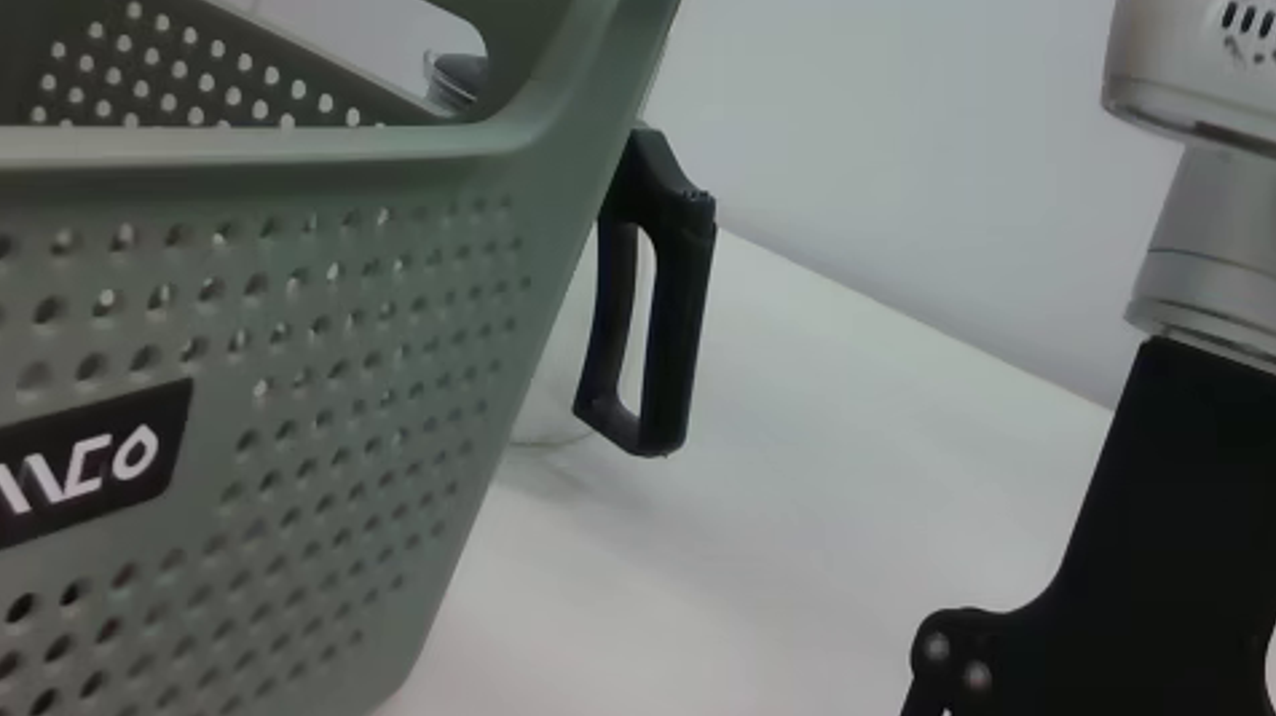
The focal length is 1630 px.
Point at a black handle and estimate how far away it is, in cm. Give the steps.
Location: (652, 197)
Opposite edges: (625, 447), (668, 145)
Apparent size = √((668 - 625)² + (447 - 145)²) = 305 px
Physical size ≈ 10.4 cm
Depth = focal length · physical size / apparent size = 1630 · 10.4 / 305 = 55.6 cm
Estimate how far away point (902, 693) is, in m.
0.50
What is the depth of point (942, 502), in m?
0.67
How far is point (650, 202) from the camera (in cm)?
53.6
